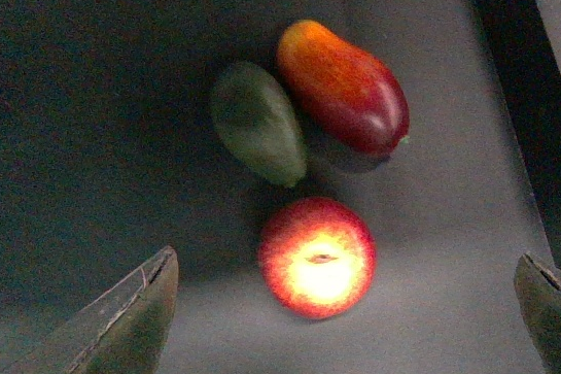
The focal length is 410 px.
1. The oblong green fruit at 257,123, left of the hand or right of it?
Left.
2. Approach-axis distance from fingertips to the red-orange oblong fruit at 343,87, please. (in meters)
0.215 meters.
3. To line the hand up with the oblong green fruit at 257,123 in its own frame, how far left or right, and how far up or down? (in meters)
Left: 0.047 meters / down: 0.047 meters.
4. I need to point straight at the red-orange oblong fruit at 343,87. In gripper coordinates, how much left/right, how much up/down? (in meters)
Right: 0.014 meters / down: 0.026 meters.
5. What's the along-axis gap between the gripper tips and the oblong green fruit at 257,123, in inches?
7.7 inches.
